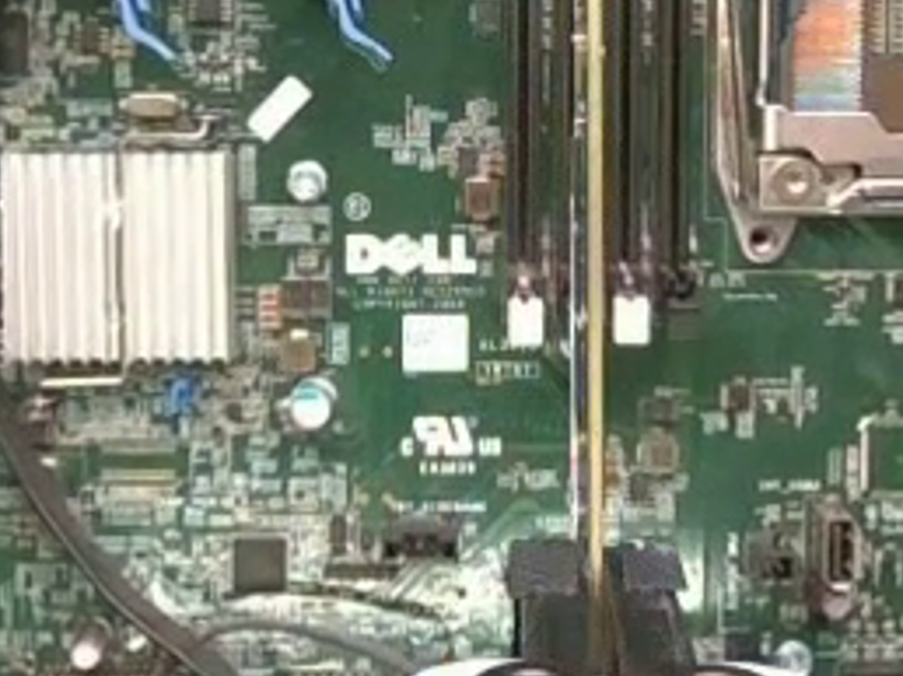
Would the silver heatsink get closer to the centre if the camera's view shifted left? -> Yes
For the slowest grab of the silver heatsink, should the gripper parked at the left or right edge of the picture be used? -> Right
